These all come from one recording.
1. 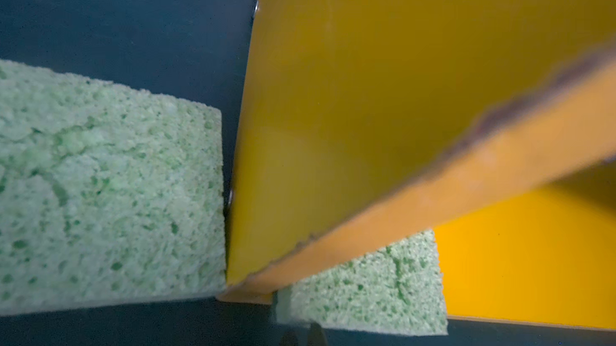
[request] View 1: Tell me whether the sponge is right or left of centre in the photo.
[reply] Left.
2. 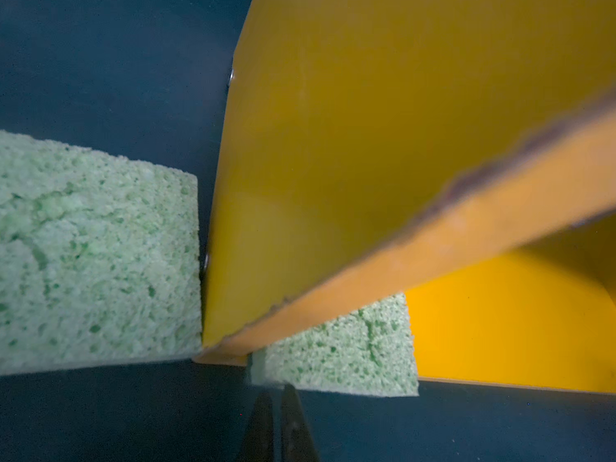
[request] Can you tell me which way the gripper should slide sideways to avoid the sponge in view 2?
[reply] Right.
